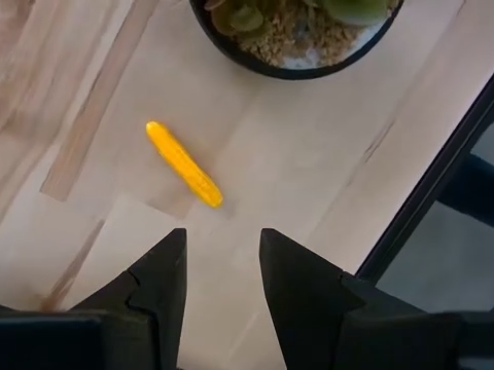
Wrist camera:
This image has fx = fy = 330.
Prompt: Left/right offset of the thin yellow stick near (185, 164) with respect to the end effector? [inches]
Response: Left by 0.7in.

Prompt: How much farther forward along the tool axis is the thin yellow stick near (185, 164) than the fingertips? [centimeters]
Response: 9.7cm.

